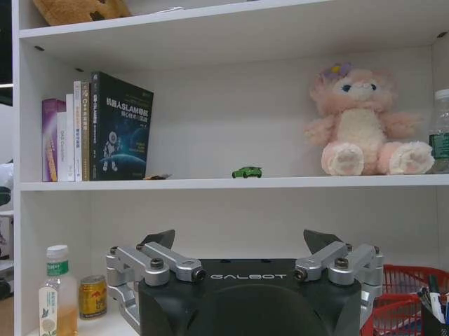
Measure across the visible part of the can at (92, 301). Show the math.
Actual span ≈ 9.7 cm
Opposite edges: (92, 276), (92, 317)
Span in pixels = 317 − 276 = 41 px
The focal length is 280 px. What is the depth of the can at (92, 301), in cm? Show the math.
Distance = focal length × actual span / span in pixels = 280 × 9.7 / 41 = 66.2 cm
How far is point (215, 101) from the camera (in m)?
0.78
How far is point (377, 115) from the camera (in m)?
0.61
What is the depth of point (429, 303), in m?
0.49
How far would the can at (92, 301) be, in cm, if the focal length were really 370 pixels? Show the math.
Distance = focal length × actual span / span in pixels = 370 × 9.7 / 41 = 87.5 cm
